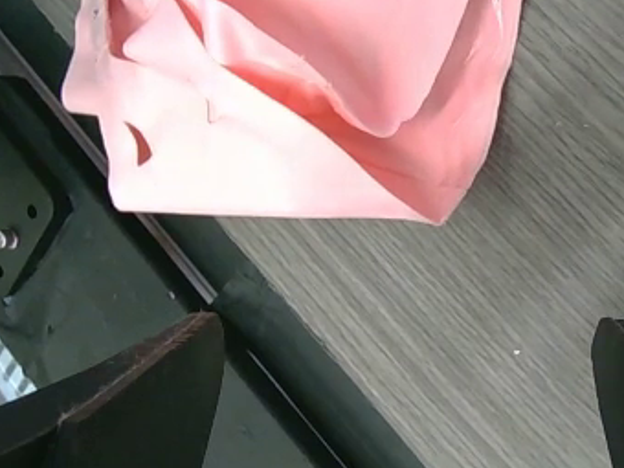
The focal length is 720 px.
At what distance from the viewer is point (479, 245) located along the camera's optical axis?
8.99 inches

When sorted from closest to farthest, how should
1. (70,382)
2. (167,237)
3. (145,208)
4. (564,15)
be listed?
(70,382) → (564,15) → (145,208) → (167,237)

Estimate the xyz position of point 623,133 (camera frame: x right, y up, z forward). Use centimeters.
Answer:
(9.0, 2.9, 19.8)

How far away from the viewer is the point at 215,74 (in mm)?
228

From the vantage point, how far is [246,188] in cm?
25.1

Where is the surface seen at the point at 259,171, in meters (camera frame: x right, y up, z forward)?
(-0.017, 0.021, 0.244)

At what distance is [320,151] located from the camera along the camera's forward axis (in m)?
0.221

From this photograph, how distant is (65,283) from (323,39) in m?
0.188

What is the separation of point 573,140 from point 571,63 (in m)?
0.023

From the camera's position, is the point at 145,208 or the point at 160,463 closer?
the point at 160,463

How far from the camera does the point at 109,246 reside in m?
0.323

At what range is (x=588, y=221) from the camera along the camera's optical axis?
20.7 cm

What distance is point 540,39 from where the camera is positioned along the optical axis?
0.680 ft

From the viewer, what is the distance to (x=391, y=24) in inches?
8.16

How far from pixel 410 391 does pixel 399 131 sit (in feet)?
0.311

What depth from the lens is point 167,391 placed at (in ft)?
0.401

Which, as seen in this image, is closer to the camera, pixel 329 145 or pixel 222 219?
pixel 329 145

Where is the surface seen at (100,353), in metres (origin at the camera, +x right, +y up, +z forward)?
(-0.092, -0.053, 0.333)

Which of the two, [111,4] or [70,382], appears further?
[111,4]

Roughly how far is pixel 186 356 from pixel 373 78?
0.112 m

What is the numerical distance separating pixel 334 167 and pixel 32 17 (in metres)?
0.198

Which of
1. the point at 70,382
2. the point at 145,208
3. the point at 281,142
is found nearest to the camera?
the point at 70,382

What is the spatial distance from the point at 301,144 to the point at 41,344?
0.193 metres
